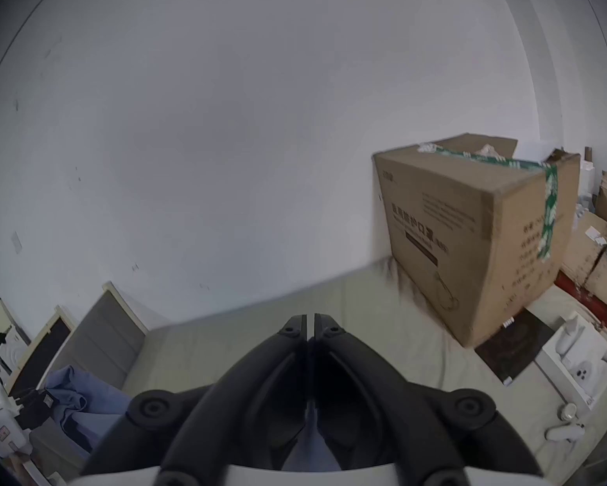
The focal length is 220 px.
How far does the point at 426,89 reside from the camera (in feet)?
2.301

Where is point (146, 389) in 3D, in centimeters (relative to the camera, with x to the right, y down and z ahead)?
(-70.5, 67.6, 70.1)

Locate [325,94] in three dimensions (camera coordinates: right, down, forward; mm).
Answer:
(82, -552, 706)

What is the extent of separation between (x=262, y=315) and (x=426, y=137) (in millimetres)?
1091

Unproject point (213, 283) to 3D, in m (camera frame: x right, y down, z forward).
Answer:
(-0.438, 0.202, 1.024)

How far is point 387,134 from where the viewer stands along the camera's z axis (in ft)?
2.605

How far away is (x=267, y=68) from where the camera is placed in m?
0.639

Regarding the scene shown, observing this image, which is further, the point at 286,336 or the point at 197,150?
the point at 197,150

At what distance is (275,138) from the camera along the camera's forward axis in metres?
0.767

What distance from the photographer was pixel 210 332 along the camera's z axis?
3.167 ft

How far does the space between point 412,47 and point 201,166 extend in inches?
40.09

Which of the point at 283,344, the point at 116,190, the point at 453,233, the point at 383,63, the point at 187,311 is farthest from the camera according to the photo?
the point at 187,311

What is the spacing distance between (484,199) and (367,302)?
0.616 metres

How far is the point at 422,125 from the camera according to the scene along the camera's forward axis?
2.562ft

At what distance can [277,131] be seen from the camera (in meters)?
0.757

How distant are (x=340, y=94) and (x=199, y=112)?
1.790 ft

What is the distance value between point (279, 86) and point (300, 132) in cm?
19.9

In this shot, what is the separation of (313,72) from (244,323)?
3.564 feet

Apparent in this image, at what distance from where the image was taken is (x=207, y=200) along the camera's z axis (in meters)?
0.847

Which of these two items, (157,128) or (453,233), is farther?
(157,128)

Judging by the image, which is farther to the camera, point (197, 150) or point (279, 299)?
point (279, 299)

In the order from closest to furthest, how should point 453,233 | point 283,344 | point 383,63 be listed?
point 283,344
point 453,233
point 383,63

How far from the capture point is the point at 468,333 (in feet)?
1.604
